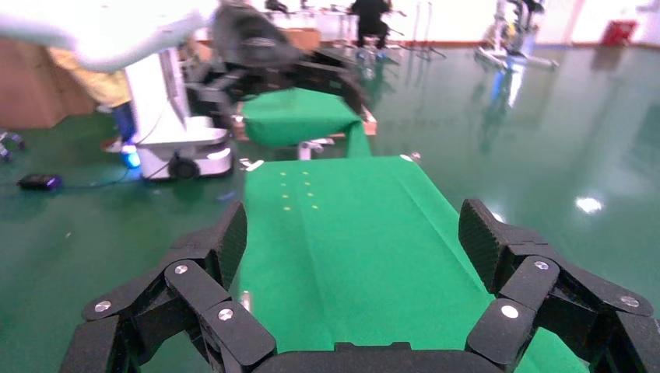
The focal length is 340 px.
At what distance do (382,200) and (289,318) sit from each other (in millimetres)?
420

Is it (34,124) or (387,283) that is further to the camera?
(34,124)

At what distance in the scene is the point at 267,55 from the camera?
1.061ft

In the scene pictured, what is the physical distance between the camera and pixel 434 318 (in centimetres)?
61.3

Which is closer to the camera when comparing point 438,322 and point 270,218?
point 438,322

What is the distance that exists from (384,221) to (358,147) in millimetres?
653

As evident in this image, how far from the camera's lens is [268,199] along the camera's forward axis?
93.2cm

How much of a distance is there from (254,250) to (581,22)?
5.96 m

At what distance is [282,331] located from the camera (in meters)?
0.59

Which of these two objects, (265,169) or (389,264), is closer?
(389,264)

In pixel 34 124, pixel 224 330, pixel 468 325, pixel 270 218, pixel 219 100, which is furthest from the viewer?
pixel 34 124

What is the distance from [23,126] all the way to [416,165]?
9.907 feet

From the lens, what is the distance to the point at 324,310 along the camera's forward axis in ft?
2.07

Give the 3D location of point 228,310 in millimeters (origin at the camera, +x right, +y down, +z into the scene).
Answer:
(-26, 30, 83)

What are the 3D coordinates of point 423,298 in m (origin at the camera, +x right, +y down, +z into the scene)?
(0.175, 0.207, 0.649)

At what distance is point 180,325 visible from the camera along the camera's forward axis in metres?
0.10

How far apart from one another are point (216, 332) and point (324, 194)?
34.16 inches

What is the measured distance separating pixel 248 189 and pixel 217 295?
91.0 centimetres

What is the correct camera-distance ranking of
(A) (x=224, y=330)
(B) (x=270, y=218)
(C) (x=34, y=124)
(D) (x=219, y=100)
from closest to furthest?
(A) (x=224, y=330) < (D) (x=219, y=100) < (B) (x=270, y=218) < (C) (x=34, y=124)

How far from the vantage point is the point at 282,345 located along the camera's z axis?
1.874 feet

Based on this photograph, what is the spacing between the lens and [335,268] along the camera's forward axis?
0.72 meters

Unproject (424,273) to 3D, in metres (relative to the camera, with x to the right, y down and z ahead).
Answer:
(0.190, 0.172, 0.698)

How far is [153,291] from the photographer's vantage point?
0.317ft
